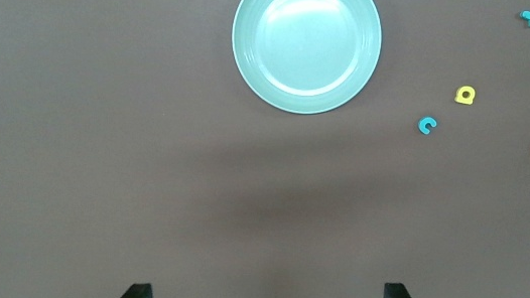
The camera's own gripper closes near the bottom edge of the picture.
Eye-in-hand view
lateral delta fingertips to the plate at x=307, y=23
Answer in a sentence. For the fingers to line up with the plate at x=307, y=23, the hand should shift 0.028 m to the right.
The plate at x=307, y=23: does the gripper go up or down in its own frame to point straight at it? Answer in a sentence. In the gripper's own frame, pointing straight at the plate at x=307, y=23 requires the gripper to move up.
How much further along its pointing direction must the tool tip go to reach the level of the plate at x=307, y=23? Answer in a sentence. Along the tool axis, the plate at x=307, y=23 sits beyond the tool tip by 0.382 m.
